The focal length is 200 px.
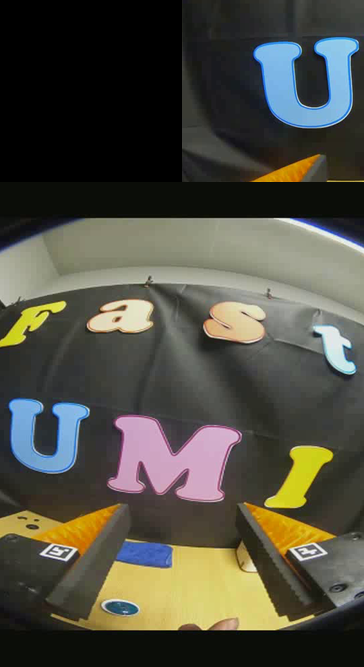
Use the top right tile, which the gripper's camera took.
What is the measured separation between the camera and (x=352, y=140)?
1.912 feet

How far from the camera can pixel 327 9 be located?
20.80 inches

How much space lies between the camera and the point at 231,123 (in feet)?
2.535

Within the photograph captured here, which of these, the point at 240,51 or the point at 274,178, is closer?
the point at 274,178

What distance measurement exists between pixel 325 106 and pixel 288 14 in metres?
0.348

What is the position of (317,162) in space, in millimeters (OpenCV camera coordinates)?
(29, 65, 145)

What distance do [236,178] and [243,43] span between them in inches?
27.25

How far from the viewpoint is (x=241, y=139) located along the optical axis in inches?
30.46

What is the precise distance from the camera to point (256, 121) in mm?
712

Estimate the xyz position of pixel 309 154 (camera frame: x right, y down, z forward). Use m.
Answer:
(0.110, 0.255, 0.663)

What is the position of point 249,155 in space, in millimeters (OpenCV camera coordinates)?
(-128, 298, 782)

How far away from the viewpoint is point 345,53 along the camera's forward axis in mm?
520

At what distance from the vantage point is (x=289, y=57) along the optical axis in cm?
59.2

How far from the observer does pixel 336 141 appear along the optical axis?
60.7 centimetres

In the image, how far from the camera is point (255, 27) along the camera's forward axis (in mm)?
640

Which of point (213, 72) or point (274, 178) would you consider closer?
point (274, 178)

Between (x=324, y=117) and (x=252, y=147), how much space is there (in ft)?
1.152

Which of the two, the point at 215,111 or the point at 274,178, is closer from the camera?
the point at 274,178

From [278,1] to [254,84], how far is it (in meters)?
0.319

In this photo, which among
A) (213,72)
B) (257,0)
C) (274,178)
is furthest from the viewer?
(213,72)

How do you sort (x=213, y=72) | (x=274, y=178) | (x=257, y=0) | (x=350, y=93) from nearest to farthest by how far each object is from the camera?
(x=274, y=178)
(x=350, y=93)
(x=257, y=0)
(x=213, y=72)

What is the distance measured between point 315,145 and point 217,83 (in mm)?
445

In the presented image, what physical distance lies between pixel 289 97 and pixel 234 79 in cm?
22.7
